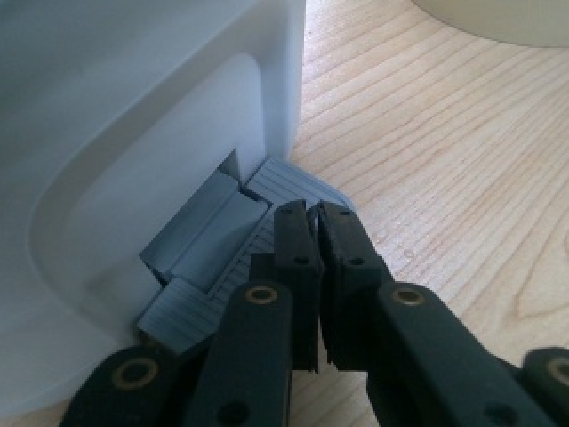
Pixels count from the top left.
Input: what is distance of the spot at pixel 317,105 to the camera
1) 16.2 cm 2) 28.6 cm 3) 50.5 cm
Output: 1
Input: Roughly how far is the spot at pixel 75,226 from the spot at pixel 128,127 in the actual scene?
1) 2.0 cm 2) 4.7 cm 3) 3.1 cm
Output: 1
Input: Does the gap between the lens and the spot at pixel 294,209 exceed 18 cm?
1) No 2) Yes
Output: 1
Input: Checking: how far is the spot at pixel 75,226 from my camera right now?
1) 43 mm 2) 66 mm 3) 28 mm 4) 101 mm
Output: 2
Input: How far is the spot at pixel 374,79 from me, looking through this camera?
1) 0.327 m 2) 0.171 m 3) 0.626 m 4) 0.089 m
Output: 2
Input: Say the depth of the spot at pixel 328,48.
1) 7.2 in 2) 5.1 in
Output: 1
